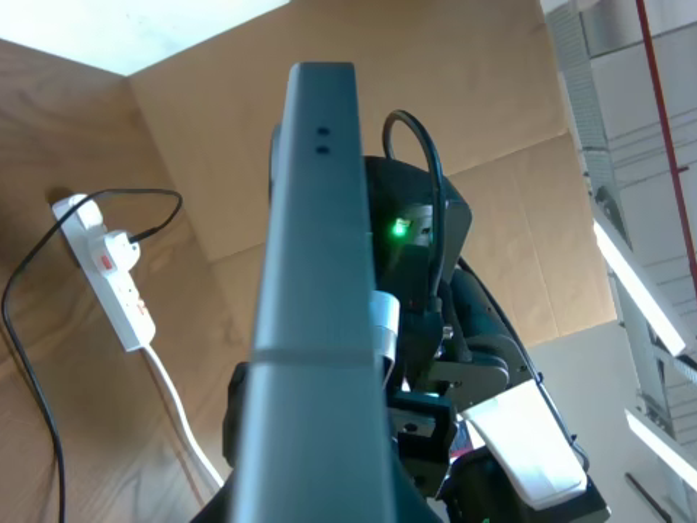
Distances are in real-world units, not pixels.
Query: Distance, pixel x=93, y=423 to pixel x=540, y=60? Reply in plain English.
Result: About 0.928 m apart.
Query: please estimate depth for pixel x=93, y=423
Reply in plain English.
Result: 0.485 m, roughly.
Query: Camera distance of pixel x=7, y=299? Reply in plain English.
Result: Approximately 0.424 m.
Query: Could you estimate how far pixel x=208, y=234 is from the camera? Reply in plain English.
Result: 1.005 m from the camera.
